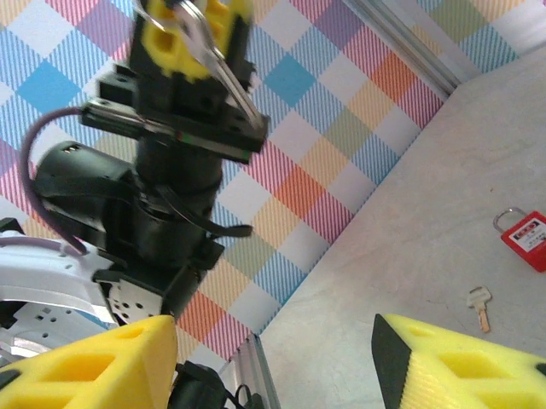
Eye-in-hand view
**Question:** With respect to the picture, does the key at (480, 307) head down or up to reach the red padlock at (525, 239)?
**Answer:** up

**Question:** do the fingertips overshoot the red padlock at (525, 239) when the gripper goes 10 in forward?
**Answer:** yep

**Question:** Is the key at (480, 307) left of the claw?
**Answer:** nope

**Question:** In the camera image, which side of the hand is the red padlock at (525, 239) on: right or left?
**Answer:** right

